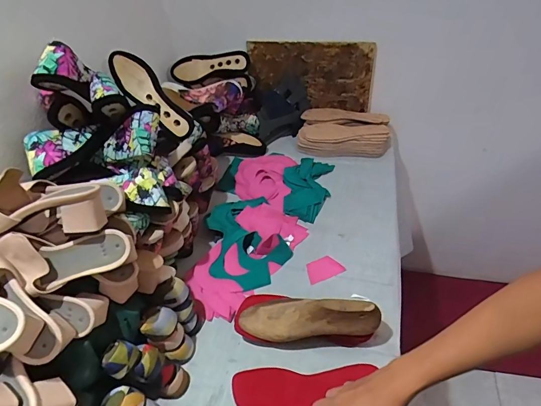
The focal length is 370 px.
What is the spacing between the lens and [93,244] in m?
0.536

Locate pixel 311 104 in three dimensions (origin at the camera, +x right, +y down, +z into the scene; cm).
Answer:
(12.9, -30.7, 114.4)

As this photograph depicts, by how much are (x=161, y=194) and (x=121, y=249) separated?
16.3cm

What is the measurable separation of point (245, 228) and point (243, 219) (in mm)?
22

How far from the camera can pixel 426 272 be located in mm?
1572

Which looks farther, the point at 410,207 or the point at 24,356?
the point at 410,207

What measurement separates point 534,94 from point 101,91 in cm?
91.2

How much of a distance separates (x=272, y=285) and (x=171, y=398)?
0.276 metres

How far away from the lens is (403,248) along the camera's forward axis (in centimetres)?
146.1

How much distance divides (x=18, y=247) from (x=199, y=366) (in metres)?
0.364

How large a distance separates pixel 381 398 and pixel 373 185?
2.139 feet

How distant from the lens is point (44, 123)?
0.678 meters

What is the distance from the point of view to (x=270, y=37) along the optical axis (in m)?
1.002

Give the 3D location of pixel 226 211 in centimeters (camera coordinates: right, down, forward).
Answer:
(-10.7, 2.0, 89.6)

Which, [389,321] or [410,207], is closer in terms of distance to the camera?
[389,321]

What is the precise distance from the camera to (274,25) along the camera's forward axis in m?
0.929

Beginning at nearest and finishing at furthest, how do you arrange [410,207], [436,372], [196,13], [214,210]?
1. [436,372]
2. [214,210]
3. [196,13]
4. [410,207]

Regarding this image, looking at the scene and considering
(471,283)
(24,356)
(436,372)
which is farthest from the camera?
(471,283)

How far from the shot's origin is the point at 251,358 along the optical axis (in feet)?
2.201

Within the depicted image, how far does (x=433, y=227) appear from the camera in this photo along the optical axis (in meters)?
1.369

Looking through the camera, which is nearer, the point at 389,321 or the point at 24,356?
the point at 24,356

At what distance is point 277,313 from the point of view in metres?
0.641

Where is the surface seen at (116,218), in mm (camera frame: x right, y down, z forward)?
(-258, 26, 619)
